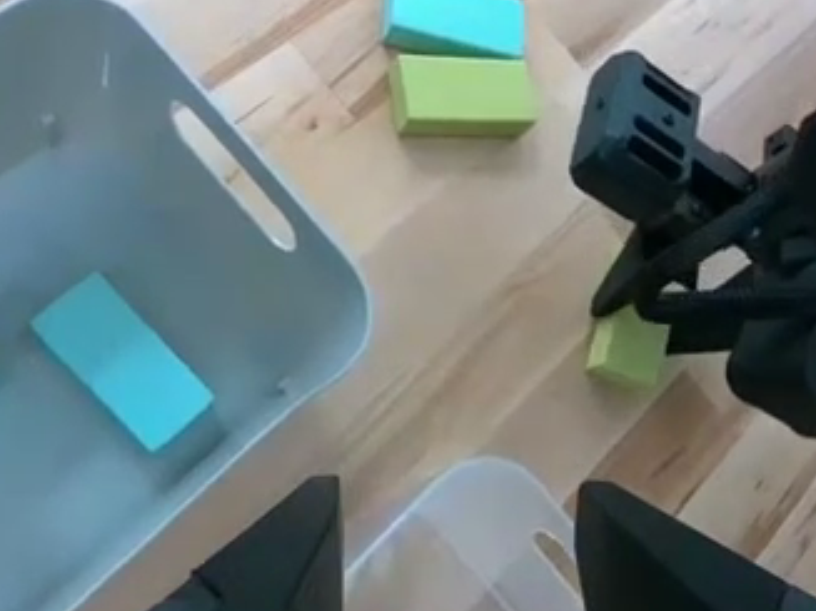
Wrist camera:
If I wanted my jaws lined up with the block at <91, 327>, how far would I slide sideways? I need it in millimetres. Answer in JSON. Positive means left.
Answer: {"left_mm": 120}
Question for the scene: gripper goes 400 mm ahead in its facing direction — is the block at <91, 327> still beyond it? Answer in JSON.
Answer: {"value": false}
